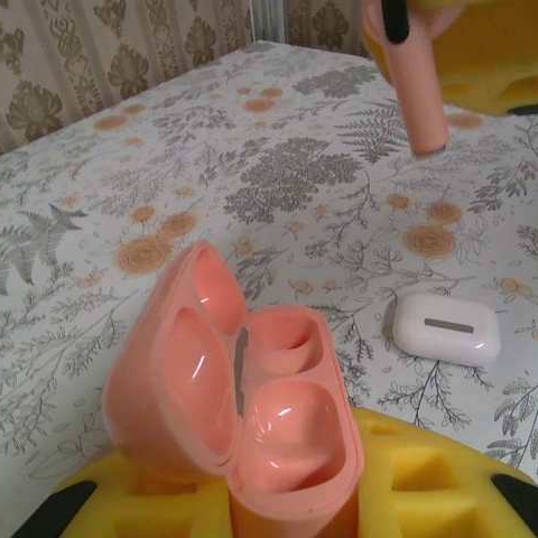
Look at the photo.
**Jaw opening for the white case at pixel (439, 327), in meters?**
Probably around 0.038 meters.

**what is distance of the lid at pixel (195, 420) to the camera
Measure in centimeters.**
6.7 centimeters from the camera.

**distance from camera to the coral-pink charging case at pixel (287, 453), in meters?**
That's 0.072 meters.

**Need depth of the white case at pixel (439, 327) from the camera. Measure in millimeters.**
246 millimeters or so.

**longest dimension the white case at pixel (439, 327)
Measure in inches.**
I'd say 2.3 inches.

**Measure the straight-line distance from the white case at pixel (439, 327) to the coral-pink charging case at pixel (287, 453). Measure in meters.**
Close to 0.195 meters.

